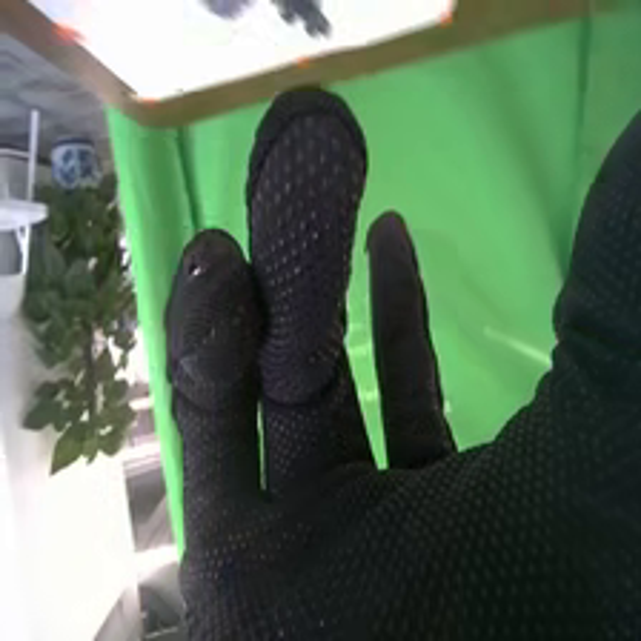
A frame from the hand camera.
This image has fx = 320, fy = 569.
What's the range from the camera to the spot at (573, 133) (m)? 1.045 m
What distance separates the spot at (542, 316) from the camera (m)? 1.045 m
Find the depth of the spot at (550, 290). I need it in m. 1.046 m
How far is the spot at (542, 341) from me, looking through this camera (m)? 1.047 m
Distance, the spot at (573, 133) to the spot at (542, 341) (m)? 0.397 m
